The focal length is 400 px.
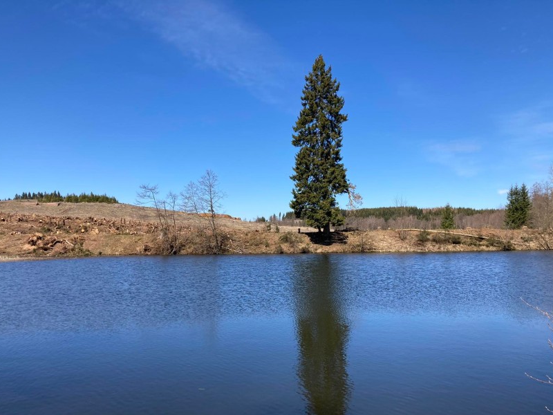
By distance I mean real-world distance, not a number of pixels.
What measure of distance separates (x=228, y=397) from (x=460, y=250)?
4881cm

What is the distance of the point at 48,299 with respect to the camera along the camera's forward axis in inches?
829

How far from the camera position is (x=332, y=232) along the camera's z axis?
54.9 meters

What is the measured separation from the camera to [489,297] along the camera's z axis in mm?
20432

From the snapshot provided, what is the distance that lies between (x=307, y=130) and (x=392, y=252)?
18.6 meters

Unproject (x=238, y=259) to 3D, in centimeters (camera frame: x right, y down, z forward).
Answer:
(-413, 567, 4376)

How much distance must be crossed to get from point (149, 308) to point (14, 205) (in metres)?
66.5

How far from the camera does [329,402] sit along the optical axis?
8.70 metres

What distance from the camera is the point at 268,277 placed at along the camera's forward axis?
2901cm

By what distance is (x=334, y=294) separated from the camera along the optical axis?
2207cm

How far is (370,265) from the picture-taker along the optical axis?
34989 mm

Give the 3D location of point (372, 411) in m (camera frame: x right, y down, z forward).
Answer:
(1.99, 4.21, 8.18)

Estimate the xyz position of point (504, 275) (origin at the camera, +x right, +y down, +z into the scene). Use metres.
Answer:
(16.28, 4.85, 28.17)

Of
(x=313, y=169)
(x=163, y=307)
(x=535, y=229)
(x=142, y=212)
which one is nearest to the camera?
(x=163, y=307)

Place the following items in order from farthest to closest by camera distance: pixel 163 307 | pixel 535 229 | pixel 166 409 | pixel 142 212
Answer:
pixel 142 212
pixel 535 229
pixel 163 307
pixel 166 409

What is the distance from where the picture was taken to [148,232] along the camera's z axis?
5579 centimetres

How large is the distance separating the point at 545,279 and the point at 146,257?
39.0m

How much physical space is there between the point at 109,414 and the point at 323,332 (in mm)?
8082

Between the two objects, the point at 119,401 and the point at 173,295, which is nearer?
the point at 119,401

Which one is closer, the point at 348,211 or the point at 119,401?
the point at 119,401

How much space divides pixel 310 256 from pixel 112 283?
24284mm

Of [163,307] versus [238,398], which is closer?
[238,398]

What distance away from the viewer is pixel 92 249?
49.2 meters
